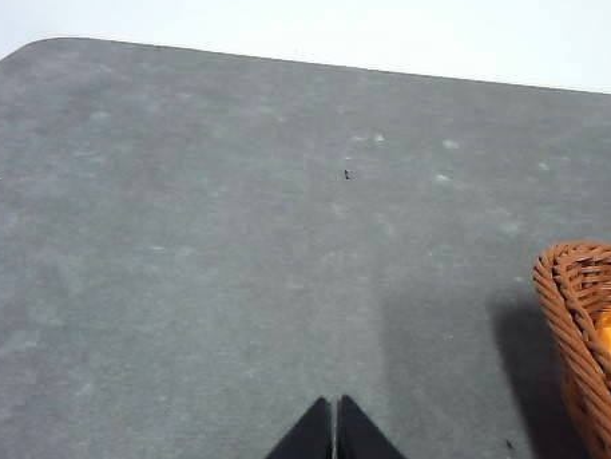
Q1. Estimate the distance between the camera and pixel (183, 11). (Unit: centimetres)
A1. It's about 71.0 cm away.

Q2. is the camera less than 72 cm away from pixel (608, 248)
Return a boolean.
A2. True

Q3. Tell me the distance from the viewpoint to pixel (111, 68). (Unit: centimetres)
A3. Roughly 65.3 cm from the viewpoint.

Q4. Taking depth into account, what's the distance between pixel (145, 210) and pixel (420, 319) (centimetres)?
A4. The distance is about 19.8 cm.

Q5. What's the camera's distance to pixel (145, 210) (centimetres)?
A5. That's 41.4 cm.

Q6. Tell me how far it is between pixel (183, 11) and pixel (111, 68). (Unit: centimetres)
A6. It comes to 11.6 cm.

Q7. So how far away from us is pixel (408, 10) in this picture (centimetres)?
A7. The depth is 69.5 cm.

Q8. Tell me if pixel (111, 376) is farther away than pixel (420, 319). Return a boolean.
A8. False

